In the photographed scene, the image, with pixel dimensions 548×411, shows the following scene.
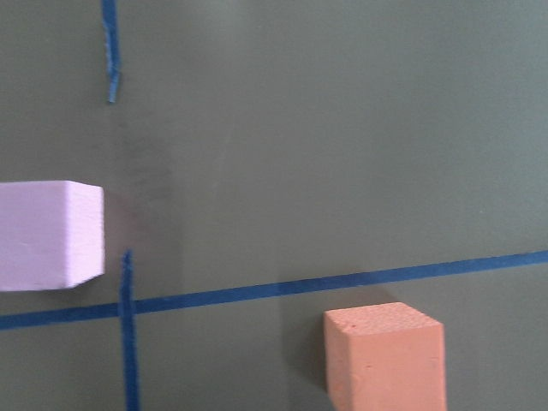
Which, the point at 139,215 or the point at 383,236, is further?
the point at 383,236

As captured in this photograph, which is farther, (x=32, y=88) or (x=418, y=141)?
(x=418, y=141)

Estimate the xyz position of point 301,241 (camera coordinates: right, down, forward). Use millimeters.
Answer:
(20, 24, 293)

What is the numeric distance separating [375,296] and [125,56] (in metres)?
0.25

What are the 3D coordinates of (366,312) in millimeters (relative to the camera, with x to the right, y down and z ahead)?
(65, 74, 283)

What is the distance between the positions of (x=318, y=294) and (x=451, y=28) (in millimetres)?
232

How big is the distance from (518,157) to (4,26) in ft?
1.29

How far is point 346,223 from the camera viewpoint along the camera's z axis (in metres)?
0.30

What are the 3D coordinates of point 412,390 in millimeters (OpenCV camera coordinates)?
(82, 109, 237)

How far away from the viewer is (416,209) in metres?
0.30

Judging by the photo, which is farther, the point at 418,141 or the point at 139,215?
the point at 418,141

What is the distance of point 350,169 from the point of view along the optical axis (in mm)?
299

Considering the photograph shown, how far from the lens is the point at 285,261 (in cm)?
29.1

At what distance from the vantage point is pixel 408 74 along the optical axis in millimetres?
307

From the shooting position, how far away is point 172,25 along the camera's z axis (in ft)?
0.94

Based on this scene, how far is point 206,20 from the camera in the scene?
288 millimetres

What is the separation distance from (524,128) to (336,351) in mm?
232

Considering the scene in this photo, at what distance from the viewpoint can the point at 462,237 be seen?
0.31 m

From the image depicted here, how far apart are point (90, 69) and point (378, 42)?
211mm

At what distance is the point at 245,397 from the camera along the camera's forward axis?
0.936ft

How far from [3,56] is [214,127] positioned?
5.89 inches
